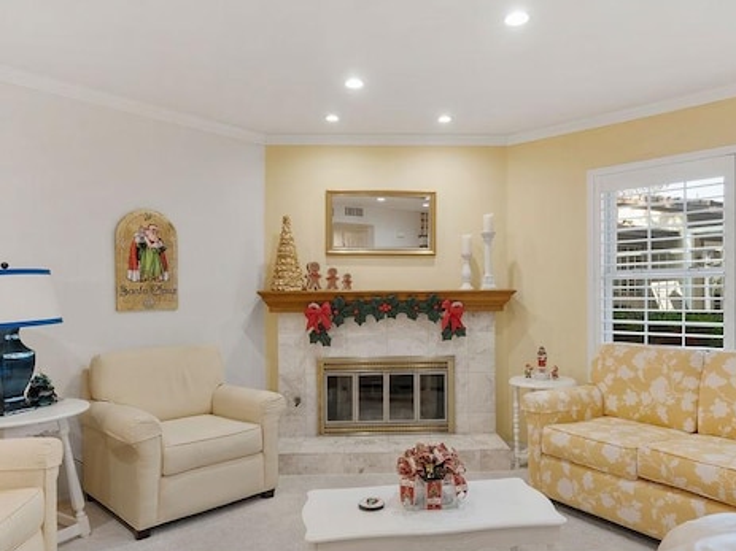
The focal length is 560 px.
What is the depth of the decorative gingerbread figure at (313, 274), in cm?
457.8
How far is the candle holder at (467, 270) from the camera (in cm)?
461.3
